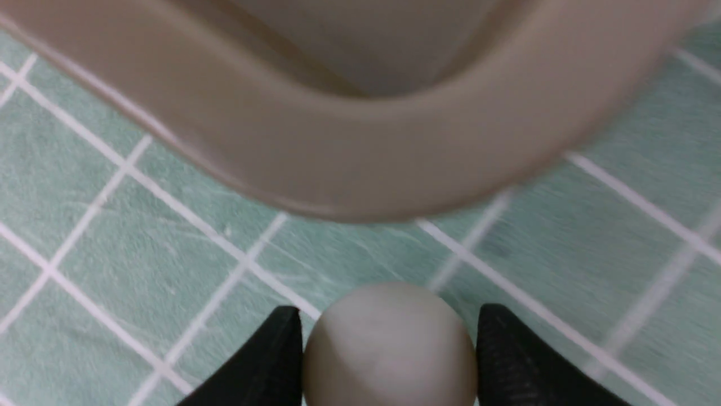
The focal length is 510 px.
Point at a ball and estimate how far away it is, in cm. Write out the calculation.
Position in the image: (389, 357)
Edge pixels: (307, 344), (472, 344)
Span in the image = 472 - 307 = 165 px
Real span ≈ 3.6 cm
Depth = focal length × real span / span in the image = 510 × 3.6 / 165 = 11.1 cm
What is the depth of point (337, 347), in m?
0.107
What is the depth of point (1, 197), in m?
0.180
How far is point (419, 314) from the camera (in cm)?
11.1
